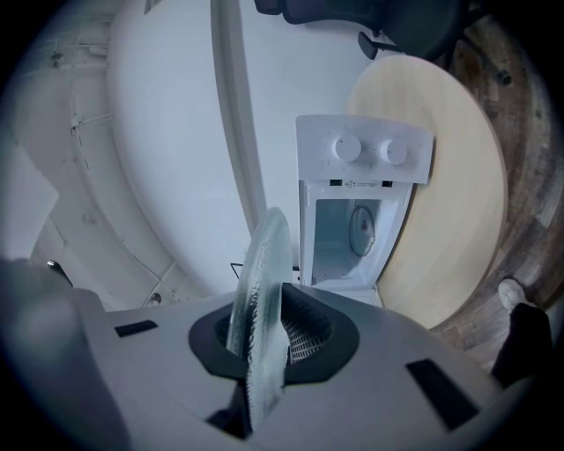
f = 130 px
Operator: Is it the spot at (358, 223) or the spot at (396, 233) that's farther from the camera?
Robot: the spot at (358, 223)
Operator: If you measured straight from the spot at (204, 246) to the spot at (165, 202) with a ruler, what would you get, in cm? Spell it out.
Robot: sixty-three centimetres
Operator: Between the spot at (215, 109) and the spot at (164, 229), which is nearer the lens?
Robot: the spot at (215, 109)
